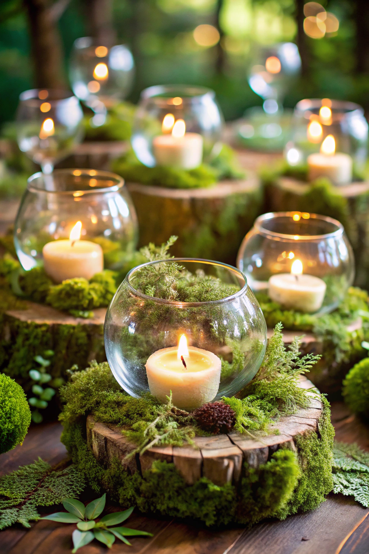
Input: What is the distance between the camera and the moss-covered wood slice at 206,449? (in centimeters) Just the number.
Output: 69
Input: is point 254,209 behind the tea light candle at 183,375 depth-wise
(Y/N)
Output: Y
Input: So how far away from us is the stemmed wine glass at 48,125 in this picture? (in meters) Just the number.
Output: 1.27
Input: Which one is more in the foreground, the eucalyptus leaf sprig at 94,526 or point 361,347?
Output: eucalyptus leaf sprig at 94,526
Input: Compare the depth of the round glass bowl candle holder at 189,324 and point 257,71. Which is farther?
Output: point 257,71
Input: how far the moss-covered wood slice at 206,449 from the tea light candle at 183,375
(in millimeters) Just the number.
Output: 61
